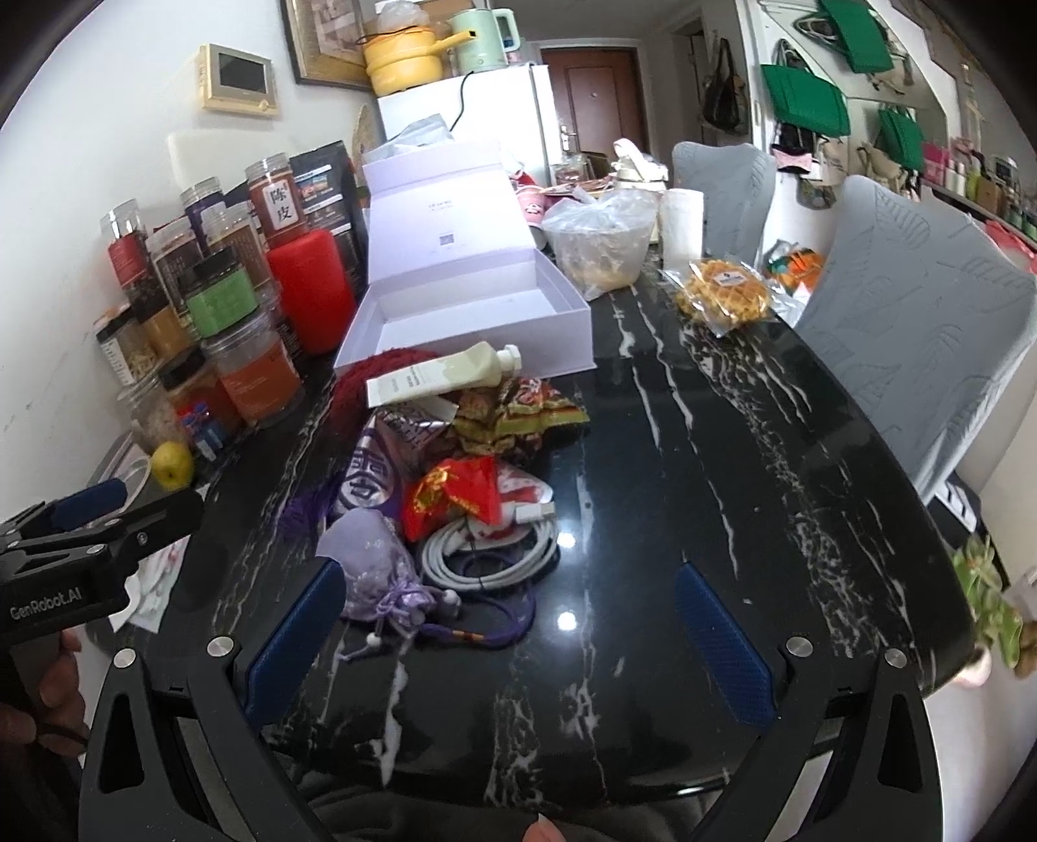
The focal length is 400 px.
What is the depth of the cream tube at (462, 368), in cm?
26.3
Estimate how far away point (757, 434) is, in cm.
25.5
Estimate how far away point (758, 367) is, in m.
0.313
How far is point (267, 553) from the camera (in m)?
0.244
